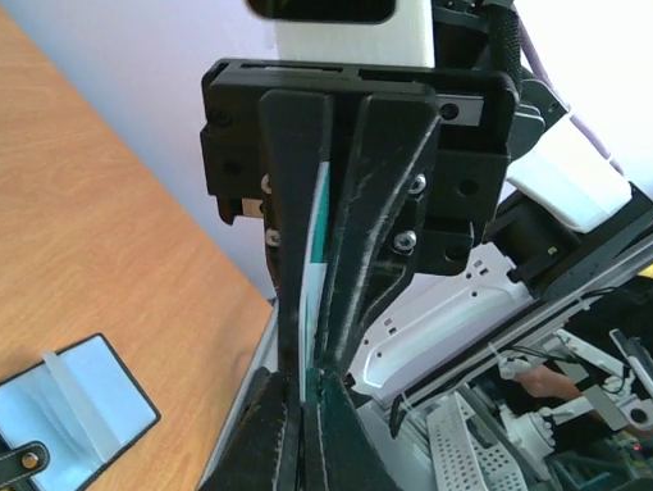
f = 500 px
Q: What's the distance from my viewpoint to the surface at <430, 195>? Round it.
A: 18 cm from the camera.
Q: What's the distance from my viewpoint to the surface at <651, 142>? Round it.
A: 74 cm from the camera.
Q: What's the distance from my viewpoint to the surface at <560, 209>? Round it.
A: 39 cm from the camera.
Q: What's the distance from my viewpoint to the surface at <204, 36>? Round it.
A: 73 cm from the camera.
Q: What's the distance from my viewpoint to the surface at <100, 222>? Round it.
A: 60 cm from the camera.
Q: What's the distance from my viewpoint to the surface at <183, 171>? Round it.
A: 79 cm from the camera.
